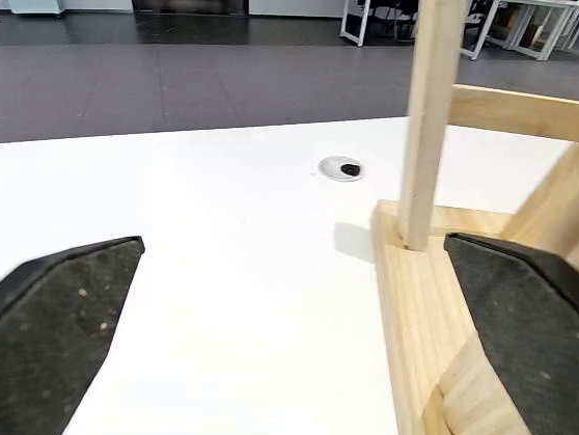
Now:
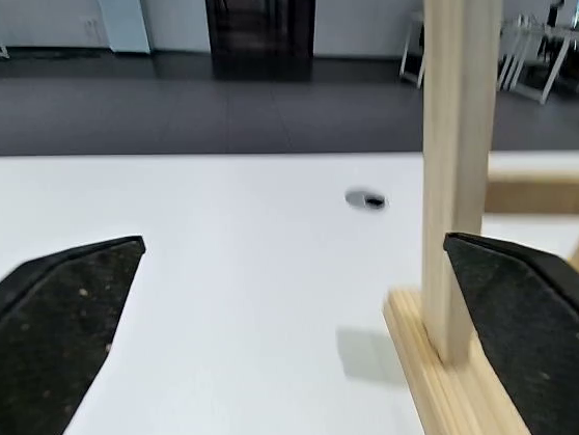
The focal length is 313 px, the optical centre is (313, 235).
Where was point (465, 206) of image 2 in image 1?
moved
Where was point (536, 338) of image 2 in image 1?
on the gripper
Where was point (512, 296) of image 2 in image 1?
on the gripper
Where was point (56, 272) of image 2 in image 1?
on the gripper
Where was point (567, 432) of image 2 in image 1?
on the gripper
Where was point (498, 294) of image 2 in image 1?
on the gripper
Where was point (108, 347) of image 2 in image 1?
on the gripper
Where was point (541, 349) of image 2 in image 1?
on the gripper
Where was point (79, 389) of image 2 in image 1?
on the gripper
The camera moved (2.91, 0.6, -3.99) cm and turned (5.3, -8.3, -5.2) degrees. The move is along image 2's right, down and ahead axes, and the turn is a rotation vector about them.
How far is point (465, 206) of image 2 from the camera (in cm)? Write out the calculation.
Same point in image 1: it moved, so can't triangulate
Depth ≈ 17.1 cm
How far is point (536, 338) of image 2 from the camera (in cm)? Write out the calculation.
Same point in image 1: it moves with the camera, so can't triangulate
Depth ≈ 6.3 cm
